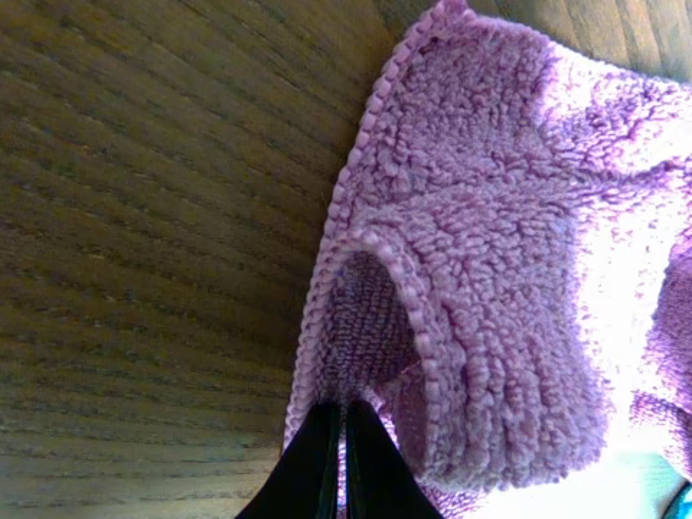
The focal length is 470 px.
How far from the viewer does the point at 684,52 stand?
125mm

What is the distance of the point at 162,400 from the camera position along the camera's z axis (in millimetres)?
74

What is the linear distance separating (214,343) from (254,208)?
23 millimetres

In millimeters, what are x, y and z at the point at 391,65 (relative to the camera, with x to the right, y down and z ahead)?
(7, -31, 74)

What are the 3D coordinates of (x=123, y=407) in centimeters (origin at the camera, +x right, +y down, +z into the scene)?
(-3.4, 2.3, 7.1)

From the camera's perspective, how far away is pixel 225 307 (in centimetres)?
7.4

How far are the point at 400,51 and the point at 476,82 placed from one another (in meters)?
0.018

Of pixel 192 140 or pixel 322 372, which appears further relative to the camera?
pixel 322 372

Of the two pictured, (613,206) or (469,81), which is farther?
(613,206)

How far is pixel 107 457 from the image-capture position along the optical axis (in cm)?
7.3

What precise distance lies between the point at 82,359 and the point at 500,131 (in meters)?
0.081

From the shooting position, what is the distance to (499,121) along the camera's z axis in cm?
8.9

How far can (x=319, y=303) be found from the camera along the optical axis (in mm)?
81

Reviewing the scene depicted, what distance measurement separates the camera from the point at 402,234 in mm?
81

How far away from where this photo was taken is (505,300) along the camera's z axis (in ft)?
0.290

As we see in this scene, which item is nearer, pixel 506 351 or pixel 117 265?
pixel 117 265

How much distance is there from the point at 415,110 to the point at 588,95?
44mm

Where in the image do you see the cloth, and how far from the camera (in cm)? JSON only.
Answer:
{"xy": [524, 216], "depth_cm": 9.6}
